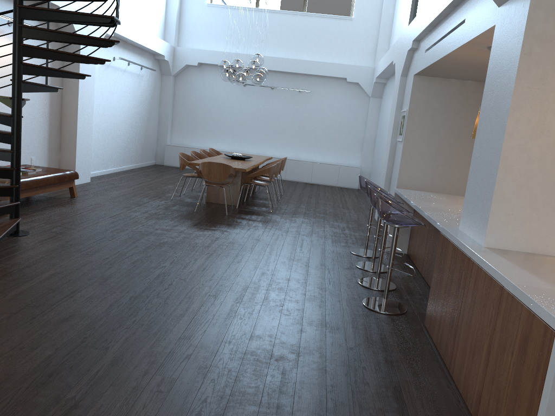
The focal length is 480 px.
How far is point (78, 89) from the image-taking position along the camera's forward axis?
8618mm

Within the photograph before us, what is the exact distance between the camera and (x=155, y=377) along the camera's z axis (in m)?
2.78

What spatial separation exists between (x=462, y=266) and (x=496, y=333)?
2.47 ft

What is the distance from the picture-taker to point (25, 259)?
453cm

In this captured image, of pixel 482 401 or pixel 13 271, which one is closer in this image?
pixel 482 401

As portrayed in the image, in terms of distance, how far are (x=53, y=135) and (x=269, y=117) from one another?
659 centimetres

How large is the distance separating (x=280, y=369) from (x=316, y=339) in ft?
1.84

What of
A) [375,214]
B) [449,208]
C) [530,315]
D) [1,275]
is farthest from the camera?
[375,214]

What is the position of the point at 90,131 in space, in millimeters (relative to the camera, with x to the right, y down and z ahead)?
(-3599, -1474, 9238)

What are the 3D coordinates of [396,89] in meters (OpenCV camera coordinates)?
(2.07, -2.07, 8.37)

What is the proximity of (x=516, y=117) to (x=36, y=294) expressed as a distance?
12.2 feet

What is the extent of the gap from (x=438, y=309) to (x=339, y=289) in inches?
47.2

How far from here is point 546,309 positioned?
2073 millimetres

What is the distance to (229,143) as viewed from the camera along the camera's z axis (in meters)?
14.0

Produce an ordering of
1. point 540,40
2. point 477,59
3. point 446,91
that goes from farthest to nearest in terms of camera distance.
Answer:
1. point 446,91
2. point 477,59
3. point 540,40

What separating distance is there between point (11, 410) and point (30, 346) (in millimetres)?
676

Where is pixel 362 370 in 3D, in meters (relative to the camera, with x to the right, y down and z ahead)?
(0.55, 1.06, 3.14)

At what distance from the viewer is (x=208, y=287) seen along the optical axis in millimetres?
4354

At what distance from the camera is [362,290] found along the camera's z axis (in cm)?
475

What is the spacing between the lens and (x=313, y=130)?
13.8m

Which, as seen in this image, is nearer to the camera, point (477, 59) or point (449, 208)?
point (449, 208)

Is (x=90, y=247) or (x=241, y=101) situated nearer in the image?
(x=90, y=247)

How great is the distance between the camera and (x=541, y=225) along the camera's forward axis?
3182mm
